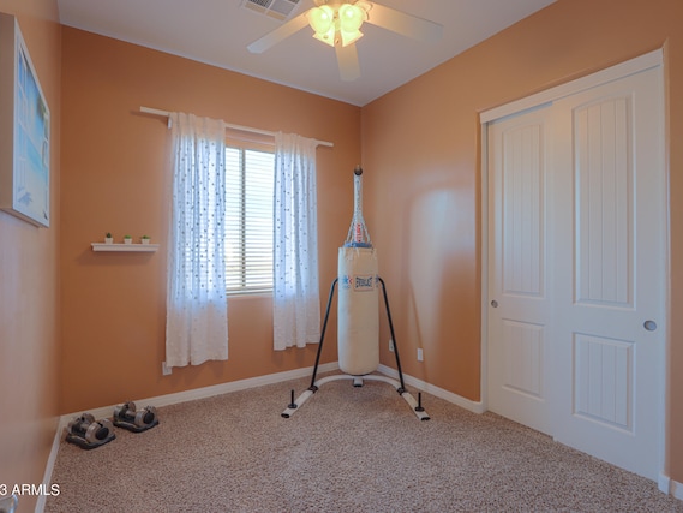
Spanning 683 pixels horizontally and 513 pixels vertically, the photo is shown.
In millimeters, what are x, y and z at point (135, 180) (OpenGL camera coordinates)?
(-1591, 585, -3115)

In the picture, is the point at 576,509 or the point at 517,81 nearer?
the point at 576,509

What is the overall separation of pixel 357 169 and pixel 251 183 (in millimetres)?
1006

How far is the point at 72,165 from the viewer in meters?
2.88

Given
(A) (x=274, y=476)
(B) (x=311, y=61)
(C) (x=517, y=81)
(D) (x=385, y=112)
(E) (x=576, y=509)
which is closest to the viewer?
(E) (x=576, y=509)

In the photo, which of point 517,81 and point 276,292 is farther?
point 276,292

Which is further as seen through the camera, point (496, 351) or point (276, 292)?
point (276, 292)

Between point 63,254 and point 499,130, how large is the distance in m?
3.30

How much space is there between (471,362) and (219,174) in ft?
8.51

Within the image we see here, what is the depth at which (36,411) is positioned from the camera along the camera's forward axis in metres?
1.88

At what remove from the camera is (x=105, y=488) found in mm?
2155

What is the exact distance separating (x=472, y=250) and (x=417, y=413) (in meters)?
1.34

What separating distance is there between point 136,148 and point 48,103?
0.85 meters

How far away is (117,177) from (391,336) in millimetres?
2611

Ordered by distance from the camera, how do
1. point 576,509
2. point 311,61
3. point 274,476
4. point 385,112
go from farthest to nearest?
point 385,112 > point 311,61 > point 274,476 > point 576,509

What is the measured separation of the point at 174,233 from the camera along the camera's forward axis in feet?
10.5

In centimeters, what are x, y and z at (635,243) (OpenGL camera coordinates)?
(167, 7, -216)

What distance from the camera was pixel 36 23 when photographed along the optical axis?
6.16 ft

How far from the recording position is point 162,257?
322cm

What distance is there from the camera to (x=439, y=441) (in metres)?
2.60

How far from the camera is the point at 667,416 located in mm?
1981

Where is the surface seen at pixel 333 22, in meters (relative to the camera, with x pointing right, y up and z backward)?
(-0.04, 1.20, -2.02)

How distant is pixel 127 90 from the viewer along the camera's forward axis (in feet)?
10.1
